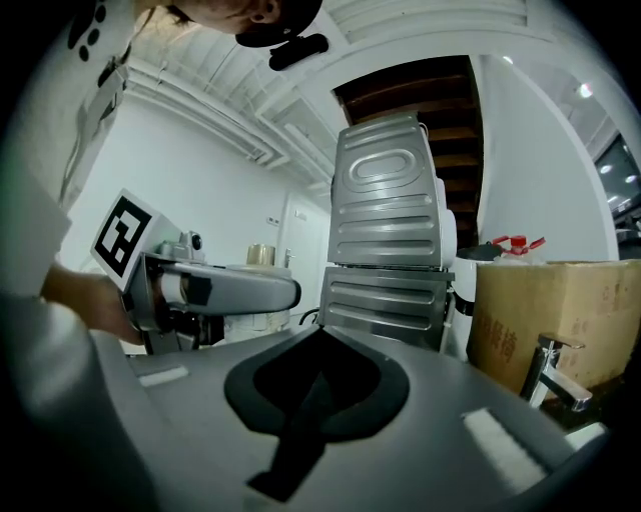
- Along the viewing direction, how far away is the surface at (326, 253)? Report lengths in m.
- 3.09 m
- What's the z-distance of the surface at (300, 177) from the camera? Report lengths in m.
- 2.42 m
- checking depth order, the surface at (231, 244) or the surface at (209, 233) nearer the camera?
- the surface at (209, 233)
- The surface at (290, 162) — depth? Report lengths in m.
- 2.13 m
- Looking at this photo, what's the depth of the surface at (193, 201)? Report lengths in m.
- 1.24 m
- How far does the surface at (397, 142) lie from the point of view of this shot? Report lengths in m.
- 0.57 m
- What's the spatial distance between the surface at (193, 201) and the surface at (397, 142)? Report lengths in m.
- 1.82 m
